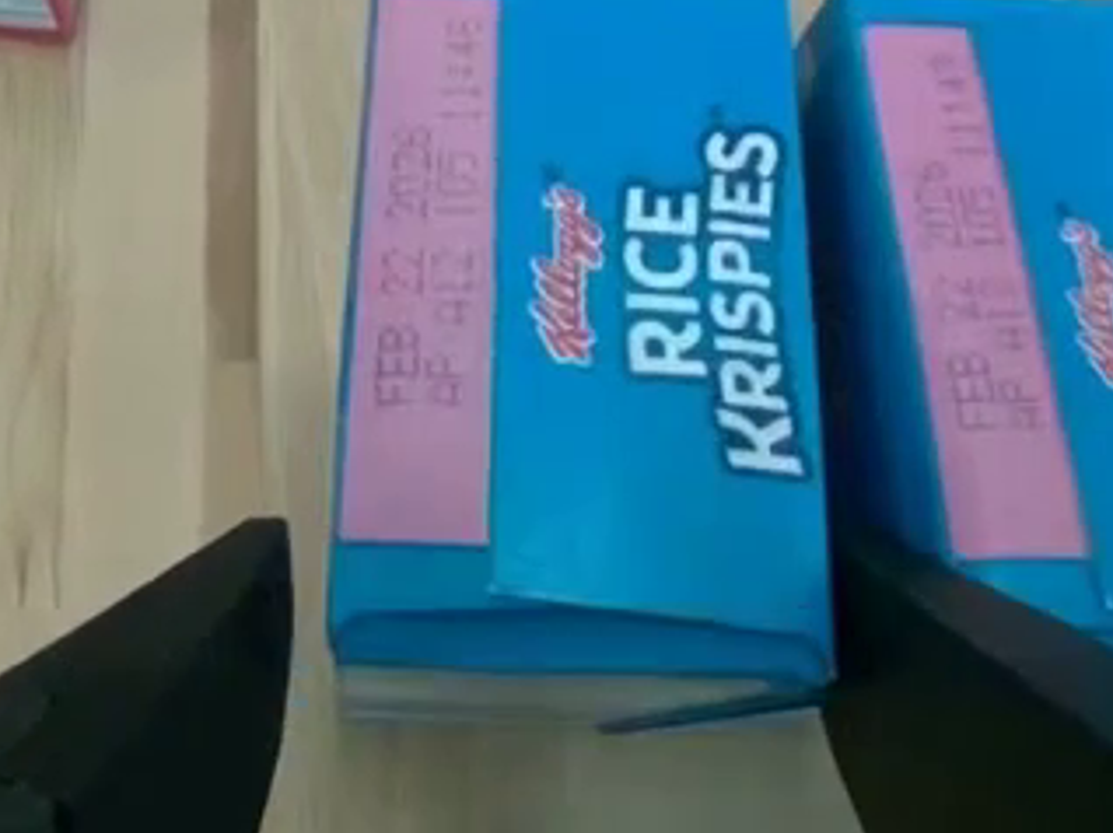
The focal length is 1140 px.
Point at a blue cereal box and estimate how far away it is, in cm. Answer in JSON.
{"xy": [579, 463], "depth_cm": 9.0}
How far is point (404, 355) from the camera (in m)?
0.093
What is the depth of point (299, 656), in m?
0.201
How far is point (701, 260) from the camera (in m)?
0.098
